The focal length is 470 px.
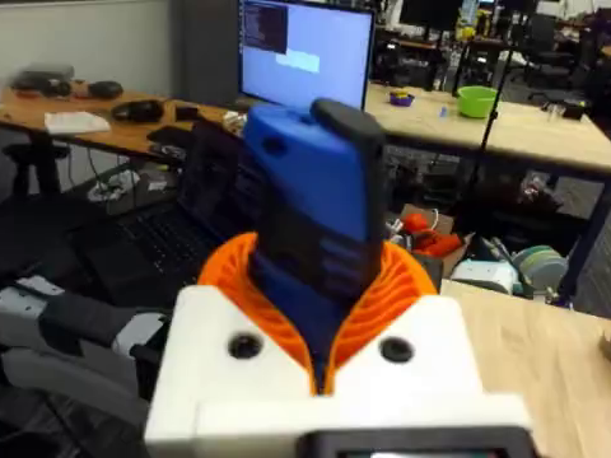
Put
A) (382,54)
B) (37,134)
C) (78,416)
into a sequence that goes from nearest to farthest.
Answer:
(78,416) → (37,134) → (382,54)

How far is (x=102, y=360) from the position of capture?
1.527 ft

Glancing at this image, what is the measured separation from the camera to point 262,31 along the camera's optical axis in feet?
5.540

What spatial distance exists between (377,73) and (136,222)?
2.471 m

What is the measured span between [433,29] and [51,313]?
494.9cm

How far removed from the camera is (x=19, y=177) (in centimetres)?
190.9

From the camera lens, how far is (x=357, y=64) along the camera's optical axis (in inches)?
57.90

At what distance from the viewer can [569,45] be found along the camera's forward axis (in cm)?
582.5

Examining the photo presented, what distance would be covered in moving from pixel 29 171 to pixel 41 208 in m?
0.312

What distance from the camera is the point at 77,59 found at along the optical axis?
103.01 inches

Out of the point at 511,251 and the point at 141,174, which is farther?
the point at 141,174

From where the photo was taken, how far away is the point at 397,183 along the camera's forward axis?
116.92 inches

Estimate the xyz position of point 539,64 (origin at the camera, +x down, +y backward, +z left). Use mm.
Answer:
(-2104, -5898, -2974)

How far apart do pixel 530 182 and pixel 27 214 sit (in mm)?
2795

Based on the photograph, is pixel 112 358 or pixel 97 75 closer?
pixel 112 358

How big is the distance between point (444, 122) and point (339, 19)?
3.870 feet

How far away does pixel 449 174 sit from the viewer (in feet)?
10.517

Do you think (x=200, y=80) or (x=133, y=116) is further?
(x=200, y=80)

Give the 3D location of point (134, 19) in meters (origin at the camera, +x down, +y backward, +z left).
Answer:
(-1.383, -3.045, 1.129)

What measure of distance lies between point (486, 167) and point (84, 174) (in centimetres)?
249.3

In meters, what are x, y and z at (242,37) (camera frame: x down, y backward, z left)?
(-0.734, -1.770, 0.241)

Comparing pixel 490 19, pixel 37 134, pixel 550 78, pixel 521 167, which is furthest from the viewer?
pixel 550 78

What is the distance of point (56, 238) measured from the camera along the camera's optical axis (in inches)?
64.96
